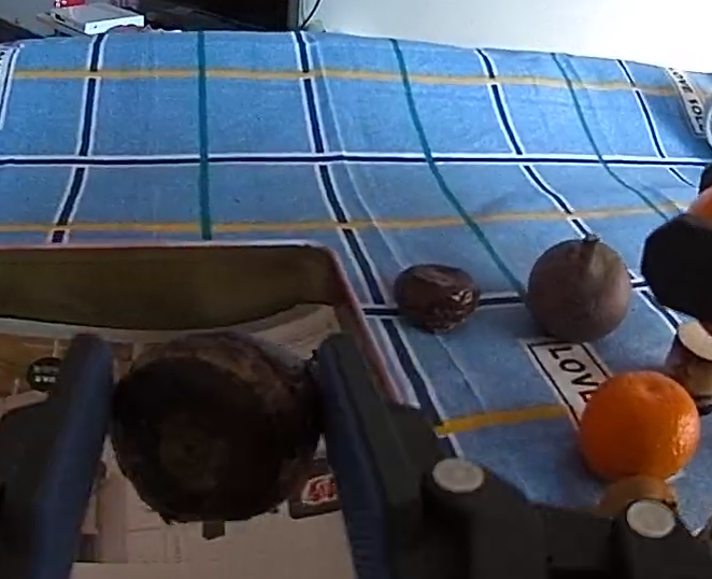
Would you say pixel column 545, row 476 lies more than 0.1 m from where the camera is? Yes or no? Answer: yes
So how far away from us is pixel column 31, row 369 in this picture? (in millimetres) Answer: 233 mm
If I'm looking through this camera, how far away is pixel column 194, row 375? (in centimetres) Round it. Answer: 11 cm
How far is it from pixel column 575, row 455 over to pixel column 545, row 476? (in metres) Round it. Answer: 0.02 m
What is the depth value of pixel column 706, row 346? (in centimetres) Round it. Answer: 26 cm
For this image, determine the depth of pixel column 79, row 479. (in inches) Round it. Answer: 3 in
